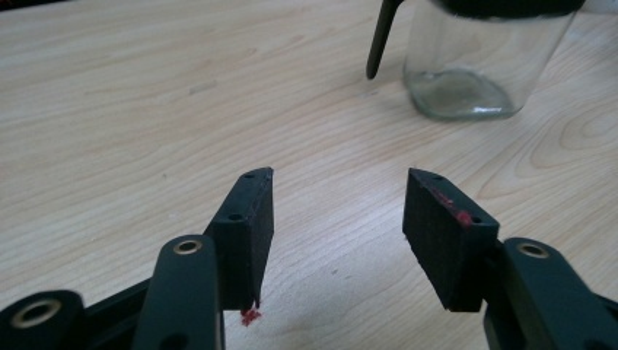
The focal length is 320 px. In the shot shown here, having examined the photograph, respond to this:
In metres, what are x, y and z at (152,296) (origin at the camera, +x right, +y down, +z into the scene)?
(-0.026, 0.020, 0.053)

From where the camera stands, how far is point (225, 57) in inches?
10.86

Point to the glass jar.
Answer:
(472,66)

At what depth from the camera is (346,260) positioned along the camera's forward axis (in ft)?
0.47

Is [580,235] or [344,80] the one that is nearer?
[580,235]

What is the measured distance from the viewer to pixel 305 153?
192 mm

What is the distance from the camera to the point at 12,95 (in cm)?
23.9

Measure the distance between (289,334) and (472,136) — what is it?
16.2 cm

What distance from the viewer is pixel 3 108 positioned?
0.23 m

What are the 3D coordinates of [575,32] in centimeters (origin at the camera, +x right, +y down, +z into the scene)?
(25.5, -13.7, 30.2)

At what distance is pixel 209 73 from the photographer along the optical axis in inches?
10.17

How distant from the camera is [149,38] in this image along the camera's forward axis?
1.000ft

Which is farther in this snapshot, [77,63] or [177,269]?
[77,63]

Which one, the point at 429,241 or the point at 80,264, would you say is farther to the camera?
the point at 80,264

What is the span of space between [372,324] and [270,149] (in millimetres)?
114

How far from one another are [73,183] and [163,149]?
5.1 centimetres

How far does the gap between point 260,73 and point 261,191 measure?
0.629 feet

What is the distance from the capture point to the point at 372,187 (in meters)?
0.17
